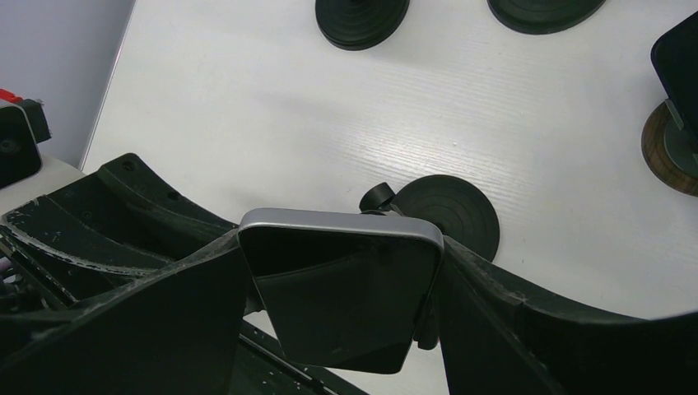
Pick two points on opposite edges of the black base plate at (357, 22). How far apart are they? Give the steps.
Physical span: about 9.5 cm
Edge pixels: (318, 25), (398, 25)
Span in pixels = 398 - 318 = 80 px
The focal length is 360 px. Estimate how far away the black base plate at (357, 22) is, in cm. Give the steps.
Distance = focal length * physical span / span in pixels = 360 * 9.5 / 80 = 42.8 cm
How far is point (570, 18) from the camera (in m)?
0.322
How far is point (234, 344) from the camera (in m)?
0.122
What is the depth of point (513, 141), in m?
0.342
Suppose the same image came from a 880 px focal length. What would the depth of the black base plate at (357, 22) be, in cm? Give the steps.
Distance = focal length * physical span / span in pixels = 880 * 9.5 / 80 = 104.5 cm
